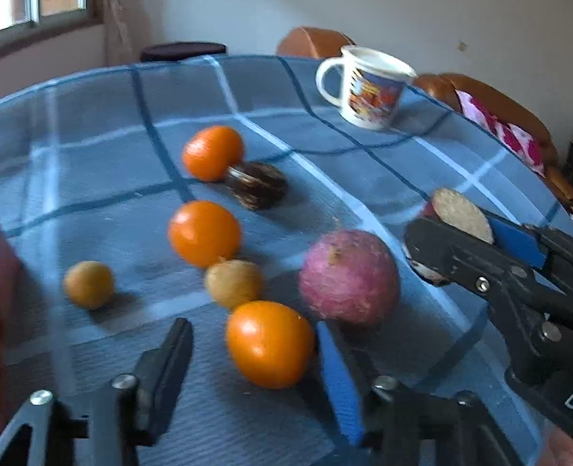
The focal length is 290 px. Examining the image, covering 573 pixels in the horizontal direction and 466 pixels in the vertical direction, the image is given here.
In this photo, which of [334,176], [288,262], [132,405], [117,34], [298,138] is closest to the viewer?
[132,405]

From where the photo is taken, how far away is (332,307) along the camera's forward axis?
0.122m

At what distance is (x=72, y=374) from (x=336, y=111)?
1.371 feet

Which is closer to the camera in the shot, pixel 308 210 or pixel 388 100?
pixel 308 210

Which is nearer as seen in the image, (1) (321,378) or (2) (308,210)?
(1) (321,378)

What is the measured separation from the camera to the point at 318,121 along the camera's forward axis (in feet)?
1.155

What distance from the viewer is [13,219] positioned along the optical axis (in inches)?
6.03

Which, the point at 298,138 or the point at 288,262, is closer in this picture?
the point at 288,262

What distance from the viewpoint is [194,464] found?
0.279ft

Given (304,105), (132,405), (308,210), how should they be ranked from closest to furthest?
(132,405) < (308,210) < (304,105)

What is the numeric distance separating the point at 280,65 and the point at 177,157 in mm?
230

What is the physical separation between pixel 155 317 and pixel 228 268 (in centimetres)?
4.5

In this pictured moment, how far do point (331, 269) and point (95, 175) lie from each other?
0.663ft

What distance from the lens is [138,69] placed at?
27.8 cm

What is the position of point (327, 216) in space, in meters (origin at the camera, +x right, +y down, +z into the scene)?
(0.029, -0.012, 0.208)

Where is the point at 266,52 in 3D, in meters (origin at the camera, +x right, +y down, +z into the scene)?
(-0.126, -1.503, 2.097)

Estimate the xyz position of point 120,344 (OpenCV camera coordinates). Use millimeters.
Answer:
(-77, 52, 115)

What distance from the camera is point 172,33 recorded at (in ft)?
6.124

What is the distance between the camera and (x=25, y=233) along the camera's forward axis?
14.6 centimetres

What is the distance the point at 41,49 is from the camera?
918mm

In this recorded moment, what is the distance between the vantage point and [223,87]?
320 mm

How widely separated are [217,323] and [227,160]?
0.118m

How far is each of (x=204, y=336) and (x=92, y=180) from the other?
6.41 inches
